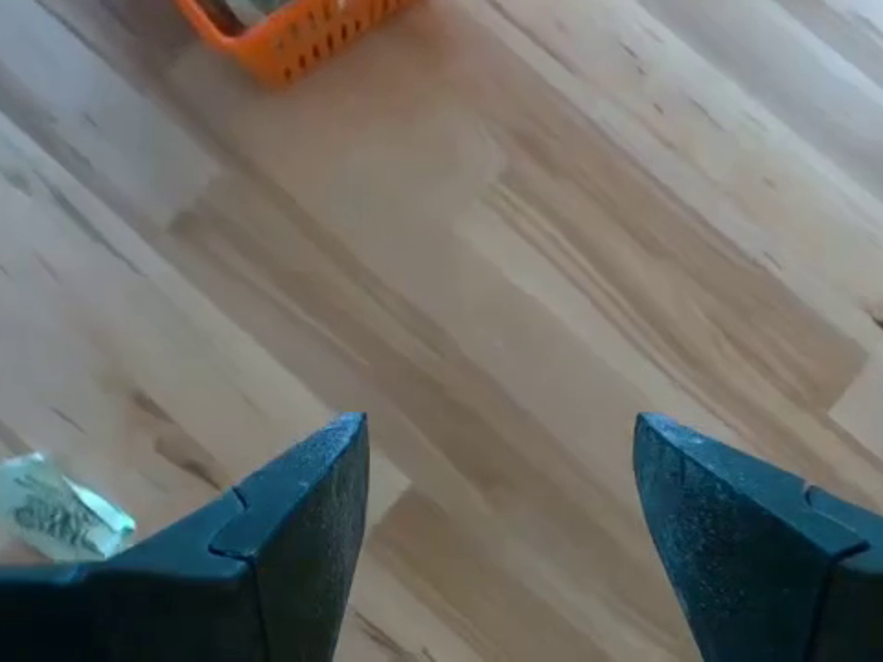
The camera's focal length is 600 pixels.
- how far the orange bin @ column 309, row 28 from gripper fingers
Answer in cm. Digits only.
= 18.0
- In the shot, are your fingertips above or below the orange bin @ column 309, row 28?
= below
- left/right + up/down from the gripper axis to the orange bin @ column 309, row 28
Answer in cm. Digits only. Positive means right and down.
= -6.3, -8.4
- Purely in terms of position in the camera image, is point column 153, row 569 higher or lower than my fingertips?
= lower
